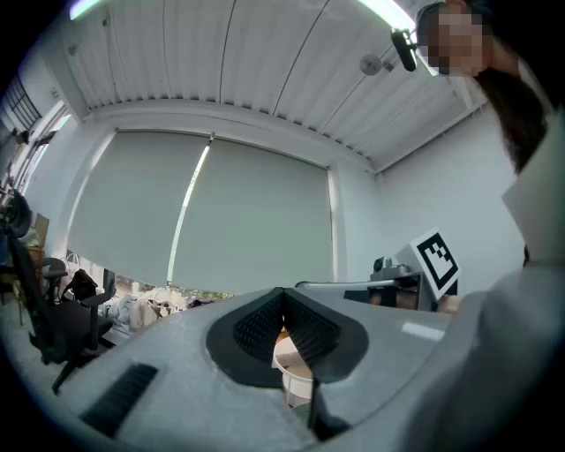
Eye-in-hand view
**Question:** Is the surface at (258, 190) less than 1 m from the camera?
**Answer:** Nope

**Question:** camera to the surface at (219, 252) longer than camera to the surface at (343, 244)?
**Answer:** Nope

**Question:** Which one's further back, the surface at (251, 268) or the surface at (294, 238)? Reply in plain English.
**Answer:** My answer is the surface at (294, 238).

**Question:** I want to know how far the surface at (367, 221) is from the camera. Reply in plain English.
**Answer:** Approximately 1.73 m.

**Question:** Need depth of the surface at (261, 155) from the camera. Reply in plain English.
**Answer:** Somewhere near 1.64 m.

